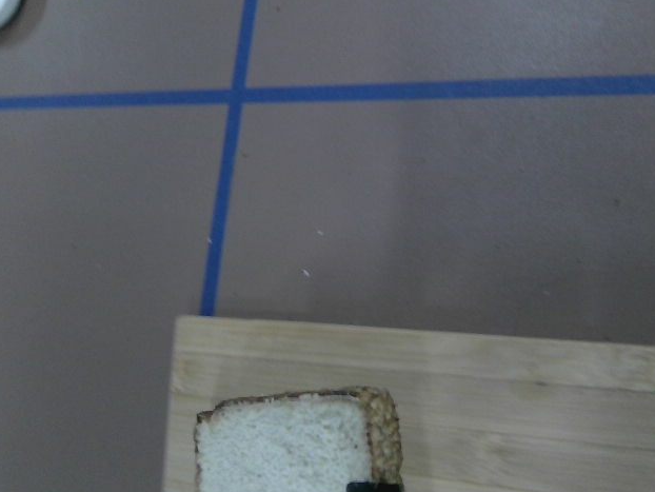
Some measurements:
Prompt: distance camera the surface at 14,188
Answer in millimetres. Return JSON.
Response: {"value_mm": 365}

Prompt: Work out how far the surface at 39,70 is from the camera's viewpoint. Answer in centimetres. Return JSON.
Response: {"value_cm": 37.9}

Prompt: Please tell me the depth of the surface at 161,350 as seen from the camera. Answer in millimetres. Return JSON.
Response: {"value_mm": 302}

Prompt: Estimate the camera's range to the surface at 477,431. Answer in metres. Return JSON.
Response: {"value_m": 0.226}

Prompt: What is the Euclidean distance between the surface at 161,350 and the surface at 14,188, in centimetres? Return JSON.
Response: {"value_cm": 18.2}

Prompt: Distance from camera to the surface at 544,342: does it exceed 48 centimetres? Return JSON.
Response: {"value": false}

